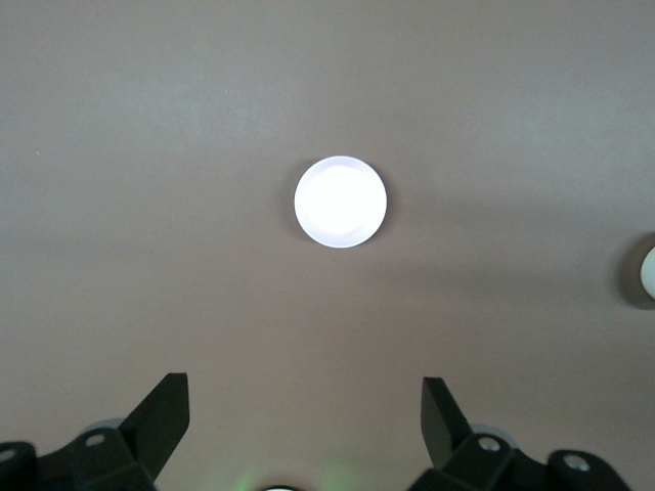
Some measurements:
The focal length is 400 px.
Is point <405, 316> nearer than 100 centimetres to the camera or not?
=> yes
What distance is point <353, 311> from the camera at in centimetres?
=> 59.7 centimetres
Need the farther of point <567, 286> and point <178, 417> from the camera.
=> point <567, 286>
Point <168, 62> is how far from the camera in centimetres?
=> 52.8 centimetres
how far is point <567, 286> from point <168, 62> in real life
In centimetres, please.
=> 64.3 centimetres
Checking: how far is point <140, 393> from my camera right now in centimetres?
=> 63.9 centimetres
how far point <405, 316> from point <178, 417>
In centimetres, please.
=> 48.3 centimetres
What is the Euclidean distance between point <140, 393> and point <353, 311> in centimetres?
=> 37.3 centimetres
